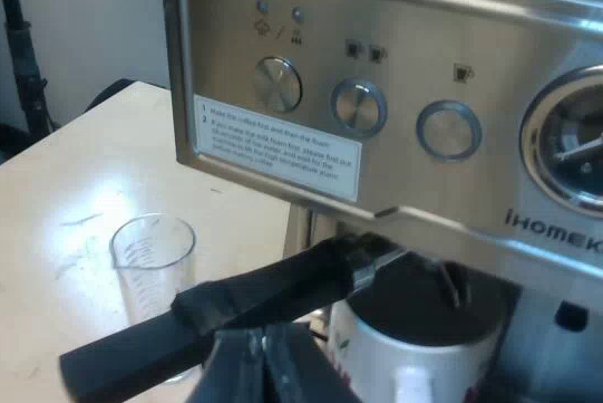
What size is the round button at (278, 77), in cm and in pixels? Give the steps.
Real span ≈ 1.9 cm
Edges: (278, 58), (278, 111)
Apparent span = 111 − 58 = 53 px
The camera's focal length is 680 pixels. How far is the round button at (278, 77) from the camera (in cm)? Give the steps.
Distance from the camera = focal length × real span ÷ apparent span = 680 × 1.9 ÷ 53 = 24.4 cm
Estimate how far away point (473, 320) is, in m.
0.314
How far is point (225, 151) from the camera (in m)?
0.263
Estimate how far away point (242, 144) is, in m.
0.256
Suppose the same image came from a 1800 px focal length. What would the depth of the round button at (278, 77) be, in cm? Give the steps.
Distance from the camera = focal length × real span ÷ apparent span = 1800 × 1.9 ÷ 53 = 64.5 cm
